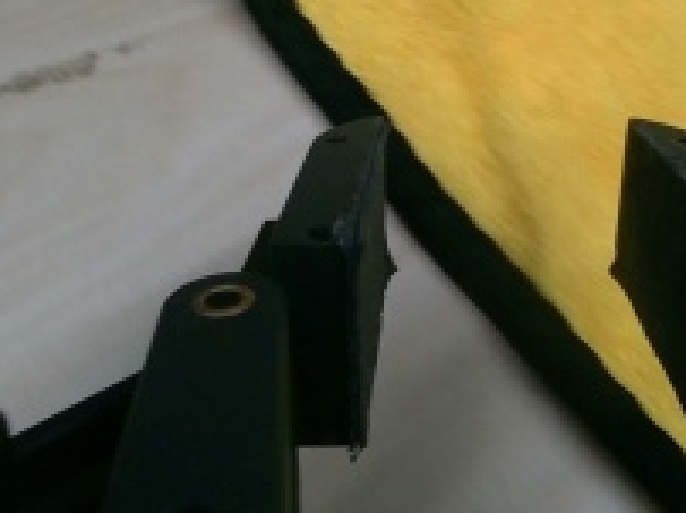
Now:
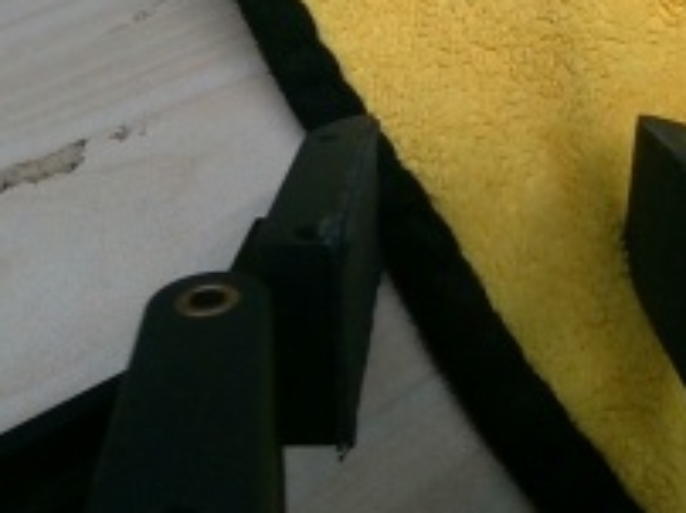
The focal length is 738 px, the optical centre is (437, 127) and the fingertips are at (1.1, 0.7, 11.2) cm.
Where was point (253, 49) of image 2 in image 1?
out of view
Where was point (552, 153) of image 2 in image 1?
[456, 66]
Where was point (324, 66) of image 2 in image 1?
[286, 3]
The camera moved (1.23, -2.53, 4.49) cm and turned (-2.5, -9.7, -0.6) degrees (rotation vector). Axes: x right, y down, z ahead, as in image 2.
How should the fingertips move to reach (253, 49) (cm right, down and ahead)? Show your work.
Match in image 1: out of view, so can't triangulate
Depth by eye ≈ 13.0 cm
Right of the camera = (x - centre x) · depth / focal length = (253 - 437) · 13.0 / 738 = -3.2 cm
Down from the camera = (y - centre y) · depth / focal length = (49 - 127) · 13.0 / 738 = -1.4 cm
From the fingertips = (right, down, depth) - fingertips = (-3.2, -1.4, 13.0) - (1.1, 0.7, 11.2) = (-4.3, -2.1, 1.8) cm
If I closed now, would that point be between the fingertips? no
